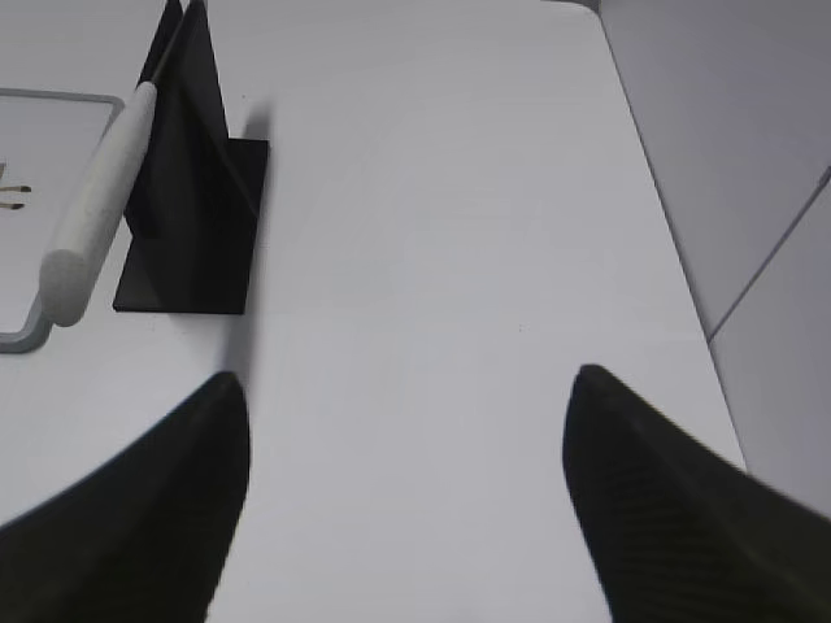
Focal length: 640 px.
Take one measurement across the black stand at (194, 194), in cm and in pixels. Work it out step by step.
Physical size ≈ 17.5 cm
Edges: (180, 312), (212, 49)
Apparent size = √((212 − 180)² + (312 − 49)²) = 265 px
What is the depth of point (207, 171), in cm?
40.0
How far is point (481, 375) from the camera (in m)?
0.39
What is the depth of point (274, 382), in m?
0.38
